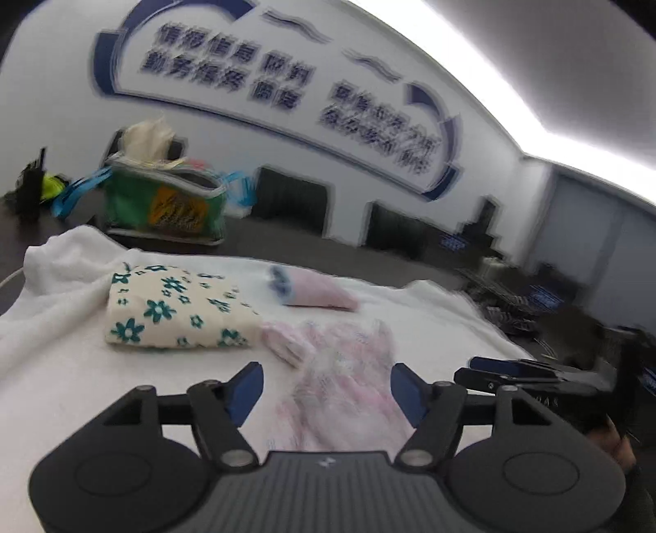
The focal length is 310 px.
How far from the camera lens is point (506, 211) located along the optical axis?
3.995 meters

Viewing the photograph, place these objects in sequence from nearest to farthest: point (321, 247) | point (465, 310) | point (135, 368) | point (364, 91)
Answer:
point (135, 368), point (465, 310), point (321, 247), point (364, 91)

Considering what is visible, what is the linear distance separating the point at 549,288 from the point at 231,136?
306.7 centimetres

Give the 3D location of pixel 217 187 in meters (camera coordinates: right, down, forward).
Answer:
(-0.246, -0.241, 0.612)

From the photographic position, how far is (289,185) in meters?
1.719

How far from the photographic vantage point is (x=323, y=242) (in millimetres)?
1057

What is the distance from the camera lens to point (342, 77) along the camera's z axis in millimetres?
2312

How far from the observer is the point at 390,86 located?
2.508 m

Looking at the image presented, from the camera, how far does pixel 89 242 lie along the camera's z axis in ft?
1.147

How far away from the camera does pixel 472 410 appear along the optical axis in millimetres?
84

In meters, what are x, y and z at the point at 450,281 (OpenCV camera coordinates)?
(0.558, -0.070, 1.317)

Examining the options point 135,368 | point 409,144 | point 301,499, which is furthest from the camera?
point 409,144

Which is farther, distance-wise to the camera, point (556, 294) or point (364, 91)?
point (364, 91)

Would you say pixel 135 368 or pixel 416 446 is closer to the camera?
pixel 416 446

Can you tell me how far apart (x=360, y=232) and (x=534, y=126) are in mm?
3112

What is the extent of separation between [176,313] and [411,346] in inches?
16.08

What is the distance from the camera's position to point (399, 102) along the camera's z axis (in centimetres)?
263.7

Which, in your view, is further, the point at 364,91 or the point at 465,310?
the point at 364,91

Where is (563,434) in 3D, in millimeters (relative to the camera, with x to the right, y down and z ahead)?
(63, 37, 57)

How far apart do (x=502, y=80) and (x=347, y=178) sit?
2438 mm

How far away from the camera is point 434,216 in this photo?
358.3cm

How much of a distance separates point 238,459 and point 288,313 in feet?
1.435

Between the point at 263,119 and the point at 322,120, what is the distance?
0.555 meters
